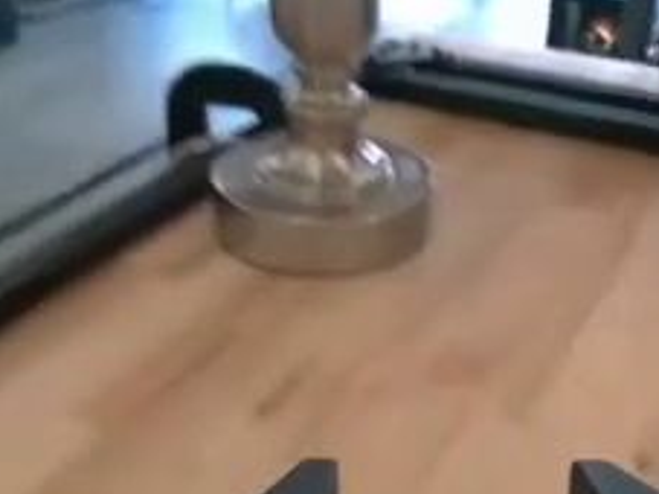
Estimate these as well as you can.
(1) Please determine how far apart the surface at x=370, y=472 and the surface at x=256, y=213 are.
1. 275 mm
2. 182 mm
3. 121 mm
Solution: 2
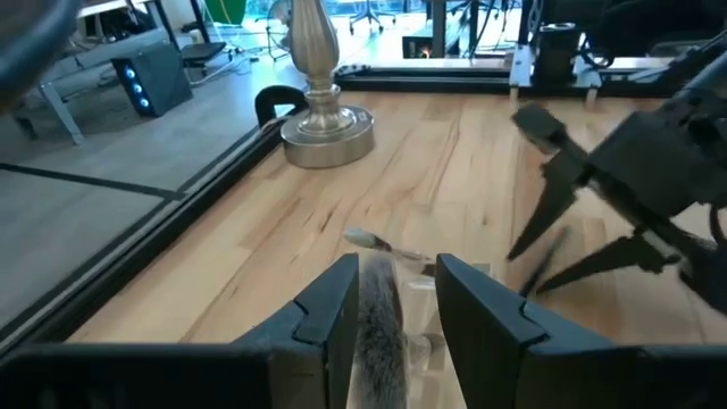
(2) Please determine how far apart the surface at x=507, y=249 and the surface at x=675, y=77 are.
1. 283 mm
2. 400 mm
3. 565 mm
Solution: 2
